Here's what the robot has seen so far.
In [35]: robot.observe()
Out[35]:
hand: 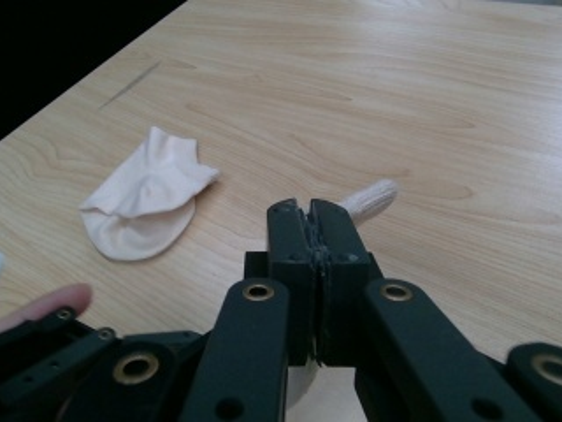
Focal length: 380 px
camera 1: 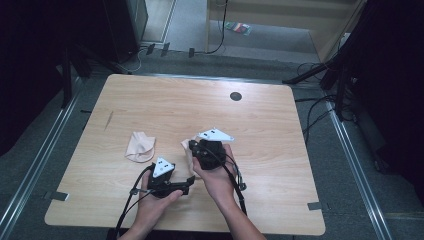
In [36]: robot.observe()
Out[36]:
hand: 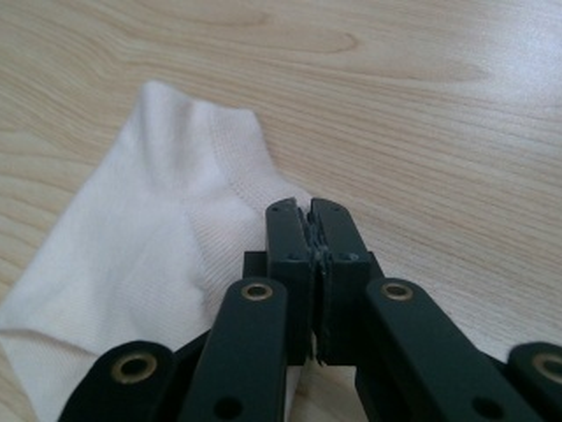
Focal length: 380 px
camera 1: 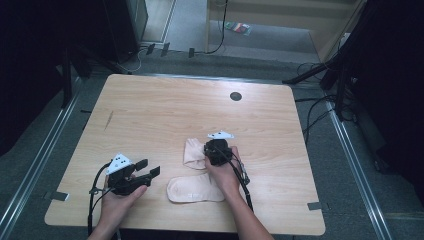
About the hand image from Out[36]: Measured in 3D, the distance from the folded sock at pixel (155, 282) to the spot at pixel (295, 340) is 37 millimeters.
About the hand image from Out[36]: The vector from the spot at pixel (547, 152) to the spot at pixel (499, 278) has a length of 49 millimeters.
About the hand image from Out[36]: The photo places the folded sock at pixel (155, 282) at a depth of 92 millimeters.
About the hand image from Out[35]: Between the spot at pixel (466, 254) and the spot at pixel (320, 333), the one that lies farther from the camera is the spot at pixel (466, 254).
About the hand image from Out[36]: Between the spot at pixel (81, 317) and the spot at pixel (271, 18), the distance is 140 millimeters.
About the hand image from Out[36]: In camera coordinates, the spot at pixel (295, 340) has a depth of 78 millimeters.
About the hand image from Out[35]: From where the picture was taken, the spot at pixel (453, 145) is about 272 millimeters away.
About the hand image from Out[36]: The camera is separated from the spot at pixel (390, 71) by 147 millimeters.
